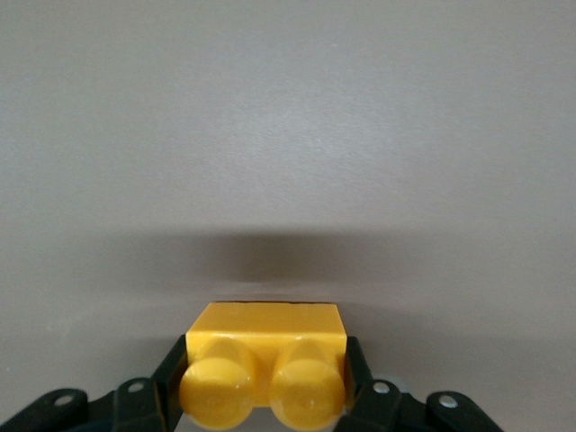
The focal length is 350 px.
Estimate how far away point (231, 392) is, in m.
0.12
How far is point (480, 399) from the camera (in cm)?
18.1
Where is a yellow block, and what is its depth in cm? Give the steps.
Location: (258, 355)
Opposite edges: (189, 366), (343, 366)
Apparent size = 343 - 189 = 154 px
Real size ≈ 5.9 cm
Depth = focal length * real size / apparent size = 350 * 5.9 / 154 = 13.4 cm
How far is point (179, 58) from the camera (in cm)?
16.9
